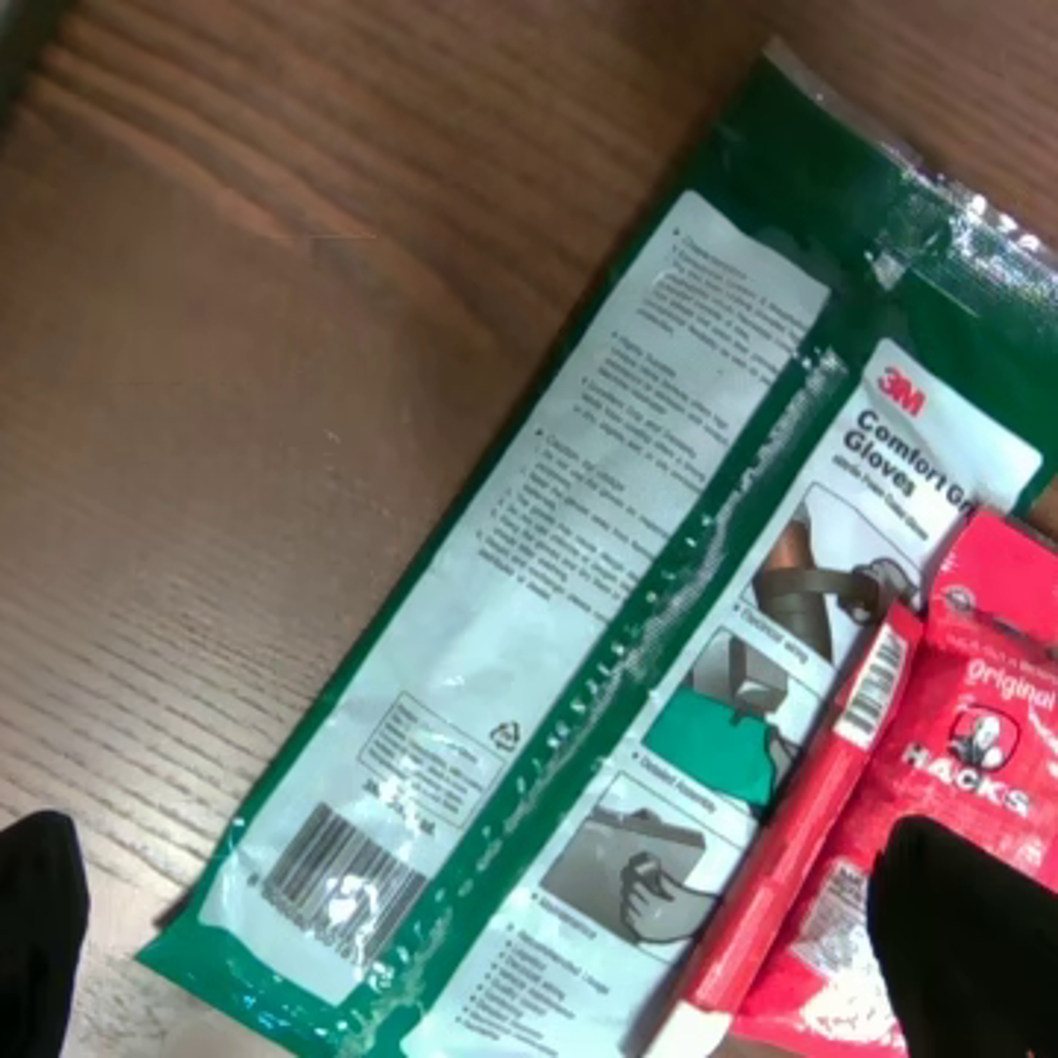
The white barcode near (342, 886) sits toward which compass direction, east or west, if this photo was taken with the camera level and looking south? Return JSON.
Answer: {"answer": "east"}
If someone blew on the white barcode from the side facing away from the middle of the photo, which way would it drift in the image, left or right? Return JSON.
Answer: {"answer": "right"}
